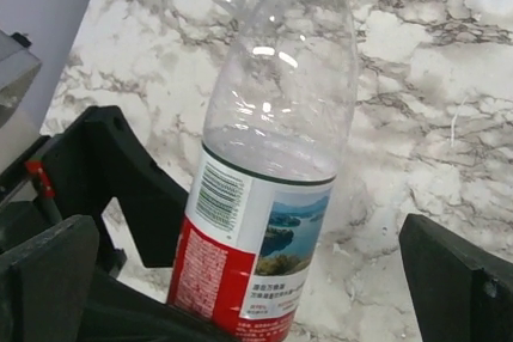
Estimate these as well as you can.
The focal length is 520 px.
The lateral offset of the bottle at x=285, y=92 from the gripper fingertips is 14 mm to the right.
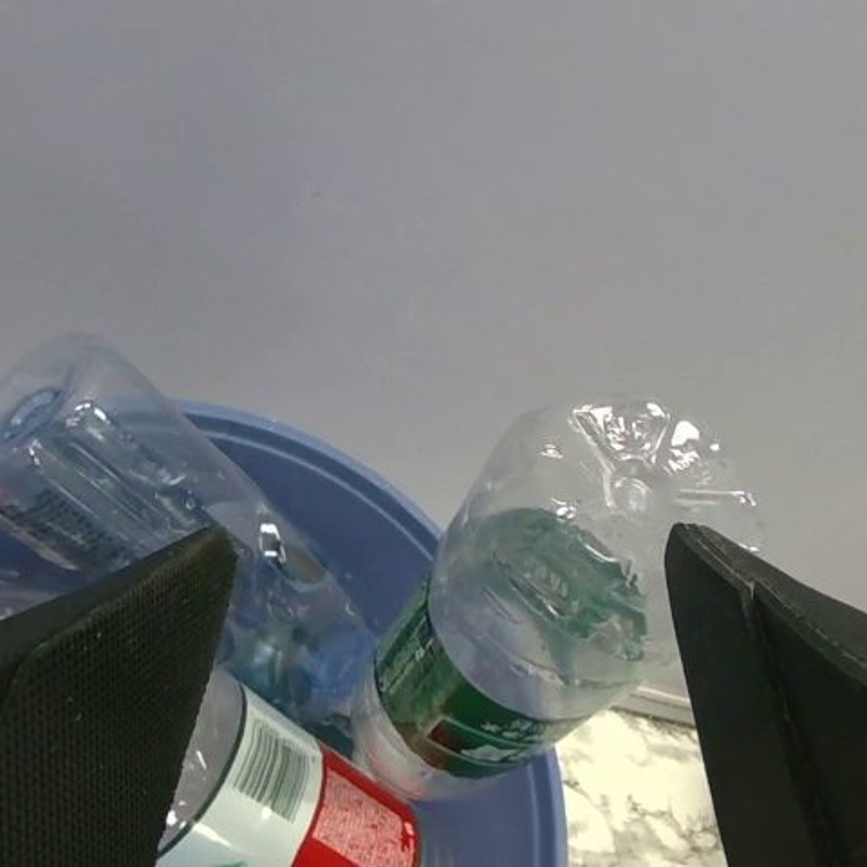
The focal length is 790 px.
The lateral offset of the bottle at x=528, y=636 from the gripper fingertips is 17 mm to the right.
